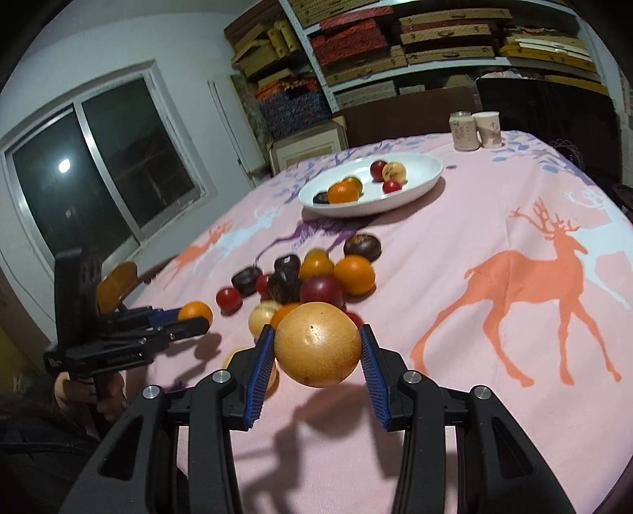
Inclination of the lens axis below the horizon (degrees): 30 deg
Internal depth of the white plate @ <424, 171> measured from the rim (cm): 3.0 centimetres
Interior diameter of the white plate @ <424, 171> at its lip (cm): 24.6 centimetres
